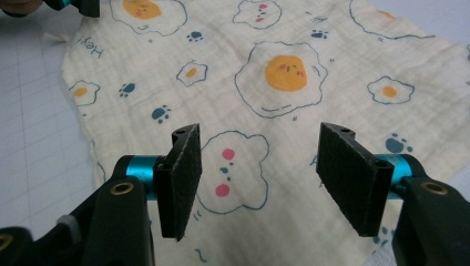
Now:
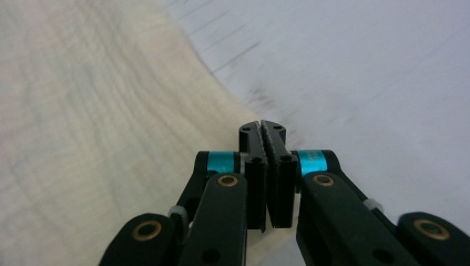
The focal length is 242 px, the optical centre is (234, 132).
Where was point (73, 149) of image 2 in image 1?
hidden
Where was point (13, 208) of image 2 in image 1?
hidden
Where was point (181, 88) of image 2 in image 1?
[252, 120]
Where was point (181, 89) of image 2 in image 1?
[252, 121]
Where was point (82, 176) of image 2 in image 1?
hidden
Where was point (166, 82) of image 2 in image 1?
[238, 115]
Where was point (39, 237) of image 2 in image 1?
hidden
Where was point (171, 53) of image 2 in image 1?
[239, 91]
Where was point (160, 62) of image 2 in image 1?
[230, 98]
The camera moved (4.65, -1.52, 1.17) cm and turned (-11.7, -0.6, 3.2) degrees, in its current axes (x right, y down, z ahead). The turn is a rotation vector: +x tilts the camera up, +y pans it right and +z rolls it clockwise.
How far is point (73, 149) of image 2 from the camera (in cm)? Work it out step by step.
In image 1: hidden, so can't triangulate
Estimated depth ≈ 14.5 cm
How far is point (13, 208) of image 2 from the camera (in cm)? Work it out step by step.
In image 1: hidden, so can't triangulate
Estimated depth ≈ 13.4 cm
